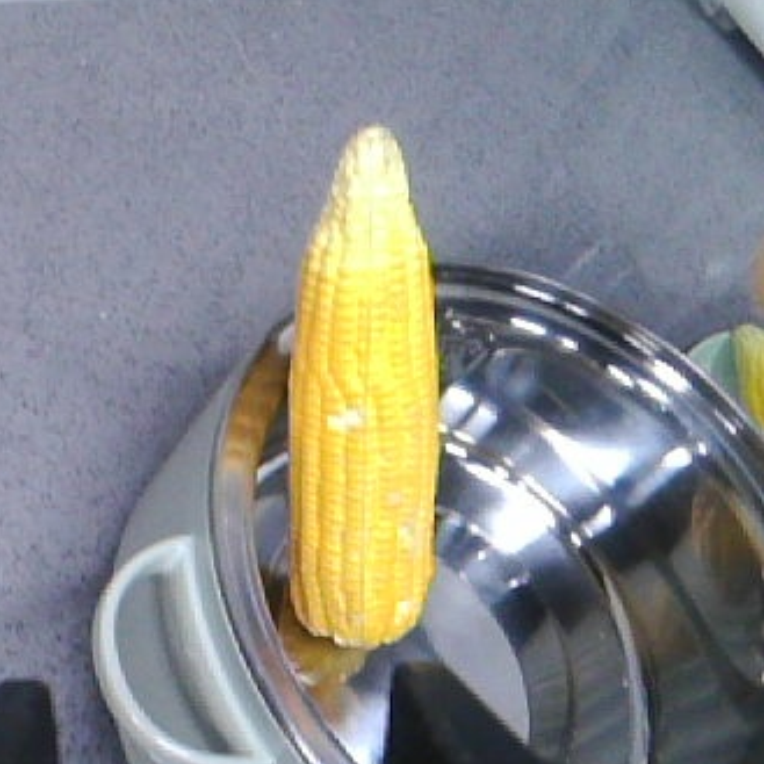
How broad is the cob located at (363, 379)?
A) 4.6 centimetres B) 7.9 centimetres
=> A) 4.6 centimetres
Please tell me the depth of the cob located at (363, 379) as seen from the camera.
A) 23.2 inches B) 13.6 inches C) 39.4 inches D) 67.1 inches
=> B) 13.6 inches
